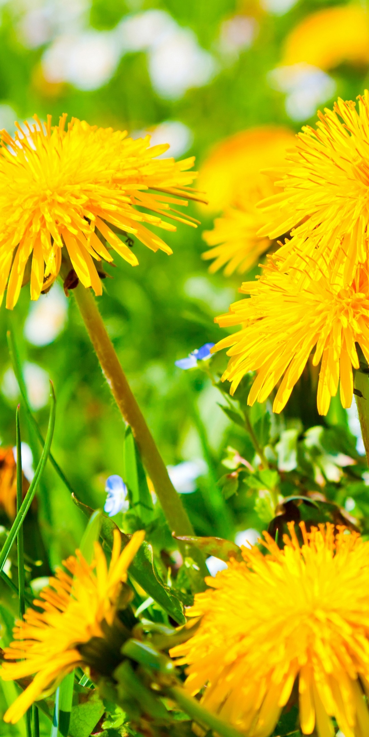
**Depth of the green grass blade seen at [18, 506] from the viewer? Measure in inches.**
9.0 in

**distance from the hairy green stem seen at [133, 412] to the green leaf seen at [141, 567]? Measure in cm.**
3.8 cm

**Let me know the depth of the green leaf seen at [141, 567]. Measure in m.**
0.228 m

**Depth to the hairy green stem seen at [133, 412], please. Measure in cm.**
25.1 cm

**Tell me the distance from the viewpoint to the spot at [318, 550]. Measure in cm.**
19.8 cm

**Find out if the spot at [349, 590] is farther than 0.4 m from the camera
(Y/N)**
N

